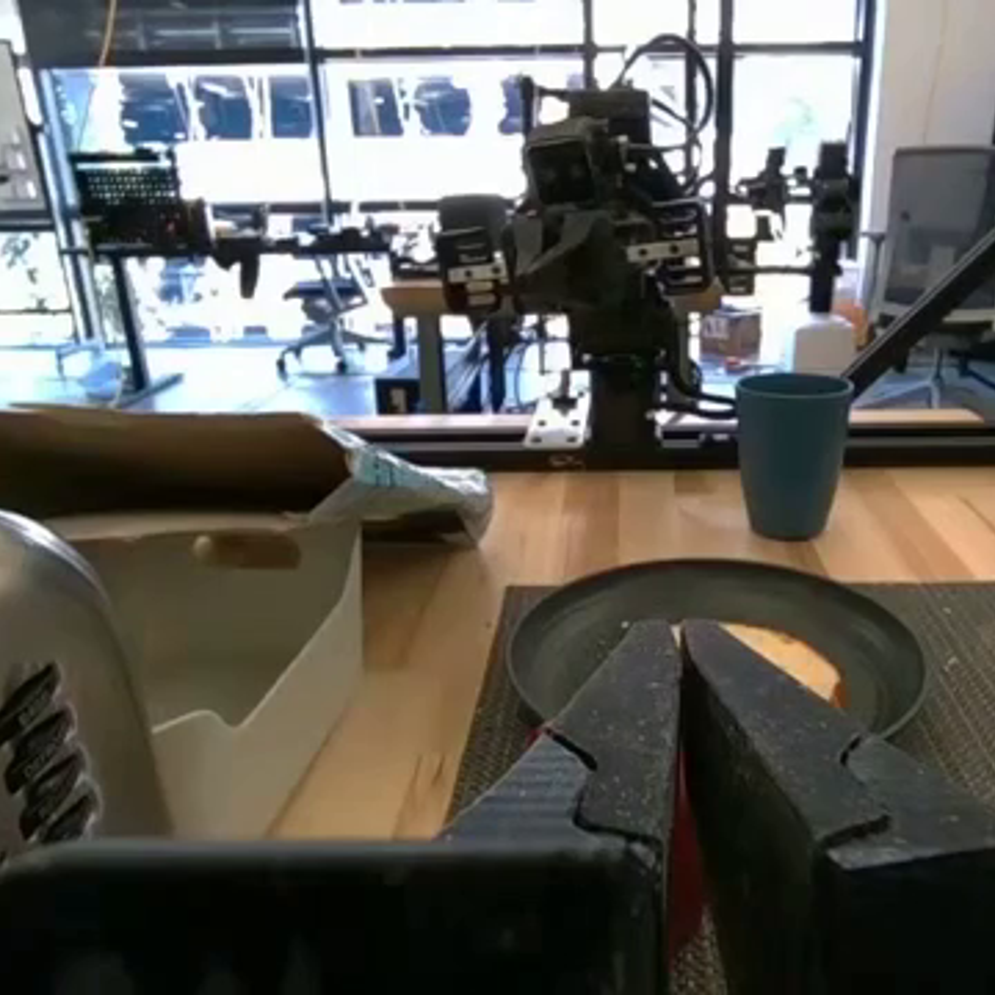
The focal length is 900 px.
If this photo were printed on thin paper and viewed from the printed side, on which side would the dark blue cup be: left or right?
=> right
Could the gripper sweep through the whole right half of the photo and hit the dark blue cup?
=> yes
